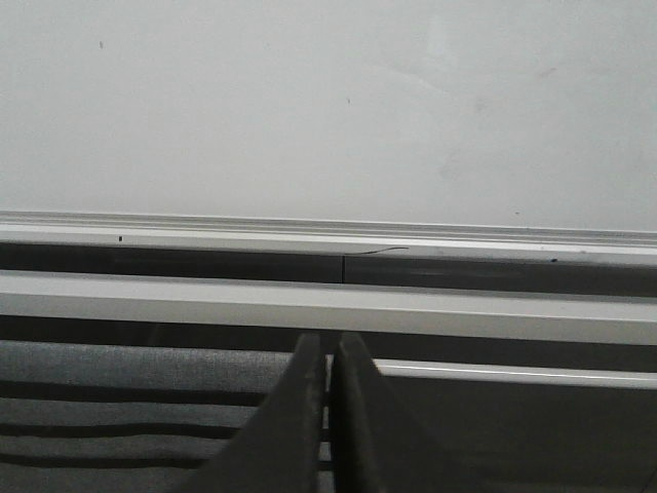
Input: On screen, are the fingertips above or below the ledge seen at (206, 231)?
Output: below
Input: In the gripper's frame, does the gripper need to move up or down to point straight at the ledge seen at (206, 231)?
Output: down
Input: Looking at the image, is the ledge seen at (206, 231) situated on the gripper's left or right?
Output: left
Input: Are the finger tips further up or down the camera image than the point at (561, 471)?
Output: up
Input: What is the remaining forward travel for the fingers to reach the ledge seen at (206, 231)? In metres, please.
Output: 0.149
